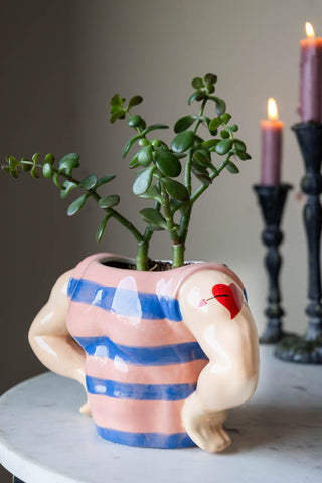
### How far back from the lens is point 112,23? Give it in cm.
131.9

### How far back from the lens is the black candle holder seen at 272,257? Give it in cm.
104.7

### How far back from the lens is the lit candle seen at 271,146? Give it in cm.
104.8

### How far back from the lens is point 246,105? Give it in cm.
140.4

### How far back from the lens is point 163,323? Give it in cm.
65.1

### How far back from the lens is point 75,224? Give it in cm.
130.1

